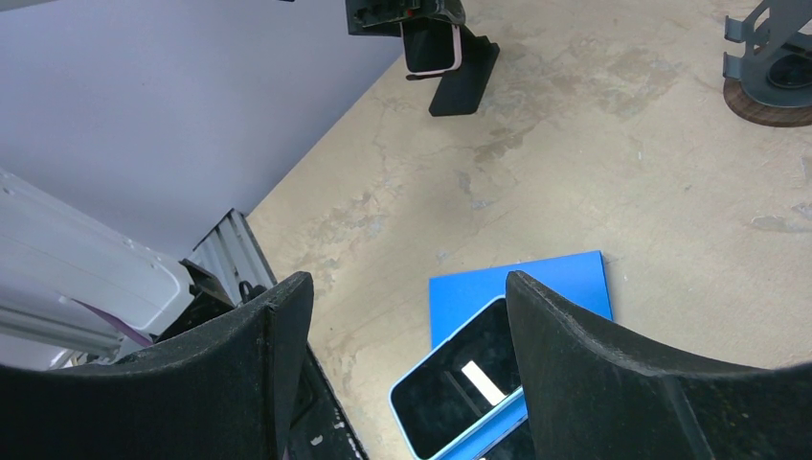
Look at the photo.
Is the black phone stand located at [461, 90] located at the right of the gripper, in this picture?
Yes
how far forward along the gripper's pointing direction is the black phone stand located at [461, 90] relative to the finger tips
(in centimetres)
Roughly 40.5cm
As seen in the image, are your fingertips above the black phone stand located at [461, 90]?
No
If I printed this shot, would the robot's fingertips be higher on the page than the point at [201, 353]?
Yes
